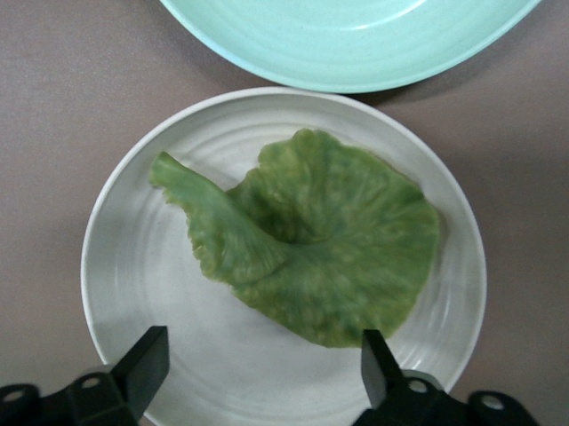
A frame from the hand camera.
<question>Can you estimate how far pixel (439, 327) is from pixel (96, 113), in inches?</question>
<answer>8.1 in</answer>
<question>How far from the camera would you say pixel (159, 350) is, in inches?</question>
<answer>5.5 in</answer>
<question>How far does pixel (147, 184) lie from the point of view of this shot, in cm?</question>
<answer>16.9 cm</answer>
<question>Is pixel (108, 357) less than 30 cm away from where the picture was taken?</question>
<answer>Yes</answer>
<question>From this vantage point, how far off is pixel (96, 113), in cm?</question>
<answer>17.5 cm</answer>
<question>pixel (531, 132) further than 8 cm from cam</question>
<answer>Yes</answer>
